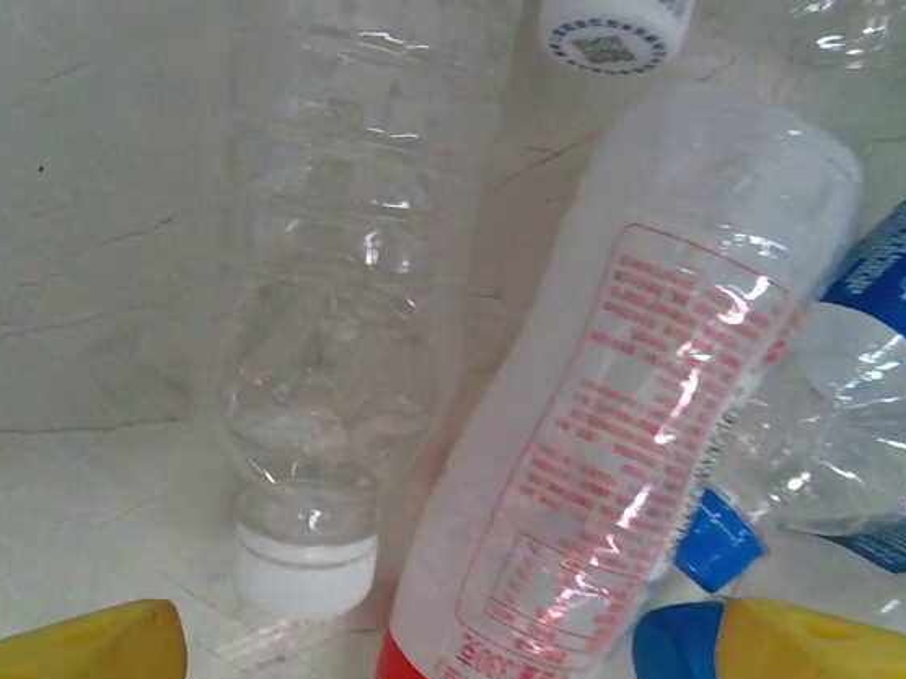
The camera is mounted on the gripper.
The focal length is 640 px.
With a forward move of 10 cm, do the fingertips end up beyond where they'd be level with the blue bottle @ 903,310?
=> yes
As pictured, are the gripper fingers to the left or the right of the white-capped bottle @ 325,326?
=> right
Which way along the image's horizontal axis does the white-capped bottle @ 325,326 need to go to meet the blue bottle @ 903,310? Reply with left or right.
=> right
what vertical direction in the picture gets the gripper away from the white-capped bottle @ 325,326, down or up?
=> down
Approaching the blue bottle @ 903,310: gripper down or up in the image?
=> up
